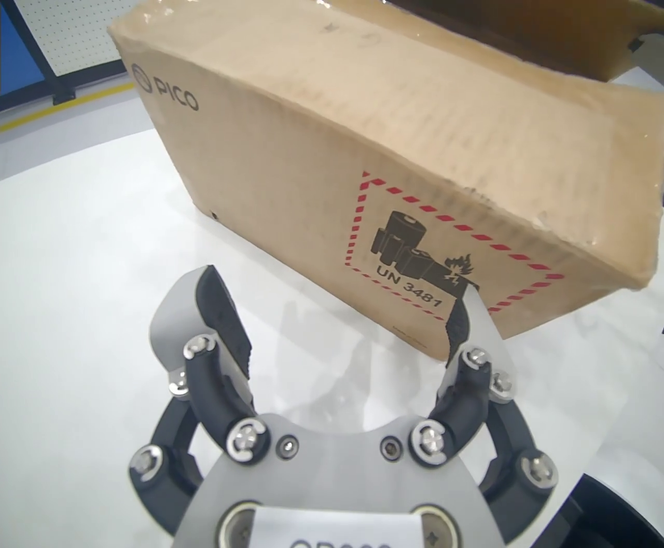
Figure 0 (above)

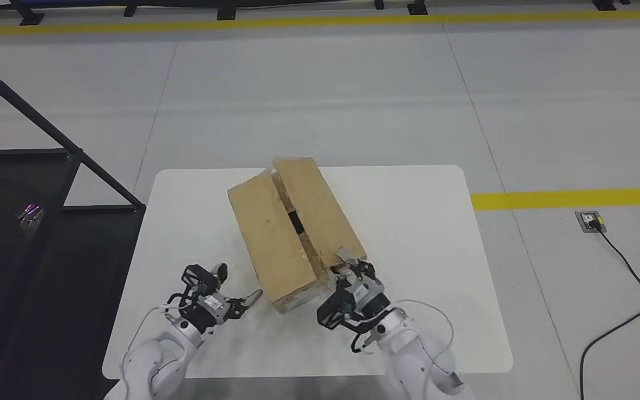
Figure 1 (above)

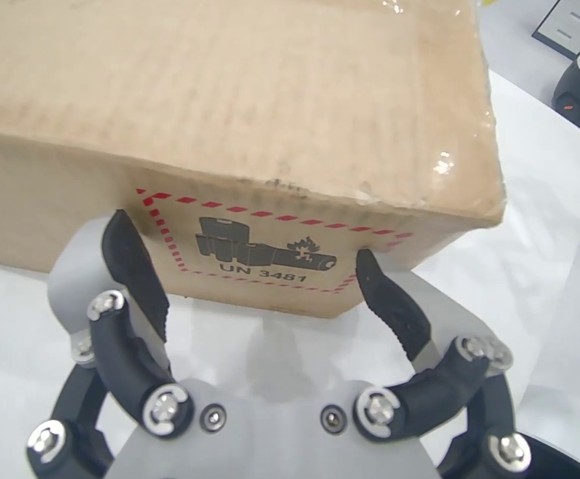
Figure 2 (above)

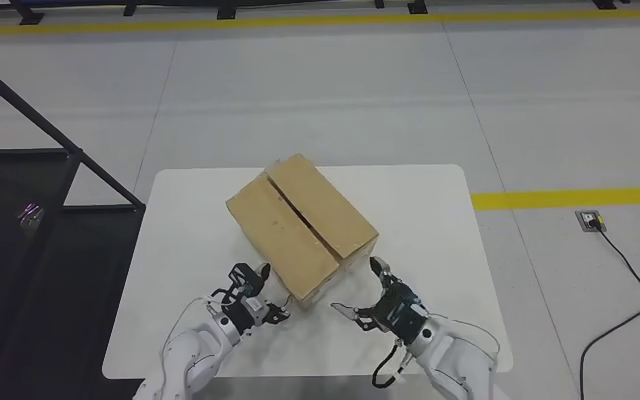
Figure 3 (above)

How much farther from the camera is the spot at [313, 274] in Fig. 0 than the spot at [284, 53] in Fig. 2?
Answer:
136 millimeters
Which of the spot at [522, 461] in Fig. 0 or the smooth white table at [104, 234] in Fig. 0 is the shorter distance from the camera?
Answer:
the spot at [522, 461] in Fig. 0
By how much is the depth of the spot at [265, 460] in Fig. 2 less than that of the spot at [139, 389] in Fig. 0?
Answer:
130 millimeters
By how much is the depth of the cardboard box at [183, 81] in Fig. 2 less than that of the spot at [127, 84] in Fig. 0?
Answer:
1355 millimeters
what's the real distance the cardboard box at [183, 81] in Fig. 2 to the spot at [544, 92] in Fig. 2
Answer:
about 2511 millimeters
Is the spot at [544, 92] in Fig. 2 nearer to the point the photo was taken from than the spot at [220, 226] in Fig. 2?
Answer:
no
